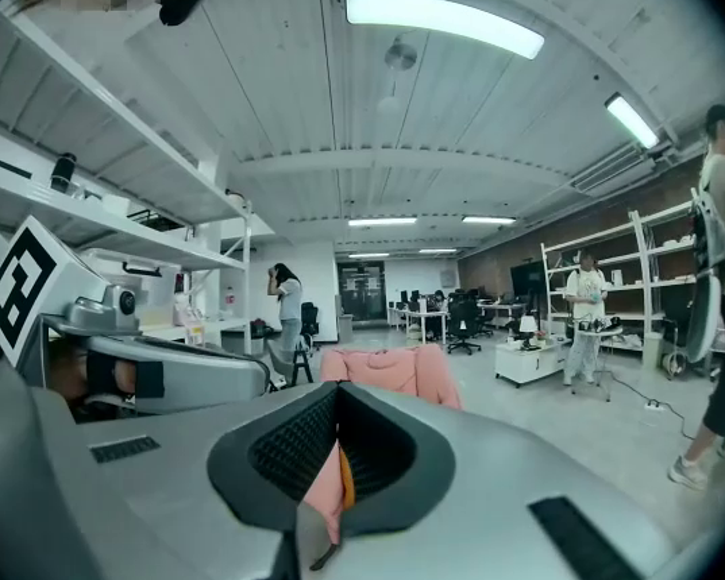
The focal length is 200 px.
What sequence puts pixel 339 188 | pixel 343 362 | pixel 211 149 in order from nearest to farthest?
1. pixel 343 362
2. pixel 211 149
3. pixel 339 188

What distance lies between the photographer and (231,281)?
4.417m

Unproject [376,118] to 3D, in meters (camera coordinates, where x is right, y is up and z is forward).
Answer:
(0.169, 1.708, 1.644)

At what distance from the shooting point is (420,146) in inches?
82.73

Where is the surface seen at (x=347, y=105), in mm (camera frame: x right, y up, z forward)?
(-103, 1704, 1468)

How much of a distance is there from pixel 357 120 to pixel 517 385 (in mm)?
3438

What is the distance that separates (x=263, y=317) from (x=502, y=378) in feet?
15.912

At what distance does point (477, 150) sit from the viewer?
2119 mm

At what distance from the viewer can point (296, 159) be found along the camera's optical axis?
6.610ft

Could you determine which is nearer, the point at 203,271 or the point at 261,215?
the point at 203,271

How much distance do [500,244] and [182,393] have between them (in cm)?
639.4

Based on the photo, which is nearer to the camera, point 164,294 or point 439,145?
point 164,294

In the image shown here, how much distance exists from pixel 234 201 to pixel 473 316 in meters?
4.133

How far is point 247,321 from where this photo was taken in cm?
137.0

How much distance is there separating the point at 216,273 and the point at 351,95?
1.985 metres

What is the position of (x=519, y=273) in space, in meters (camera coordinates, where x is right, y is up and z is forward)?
(3.816, 0.371, 4.334)

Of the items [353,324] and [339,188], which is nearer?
[339,188]

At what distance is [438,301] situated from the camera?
467.8cm

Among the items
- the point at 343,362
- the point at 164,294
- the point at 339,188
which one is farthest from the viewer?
the point at 339,188

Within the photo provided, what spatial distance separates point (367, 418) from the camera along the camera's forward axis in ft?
0.264

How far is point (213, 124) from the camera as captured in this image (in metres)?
1.327

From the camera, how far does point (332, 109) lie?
1497 millimetres

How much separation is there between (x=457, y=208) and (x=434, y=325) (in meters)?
2.666
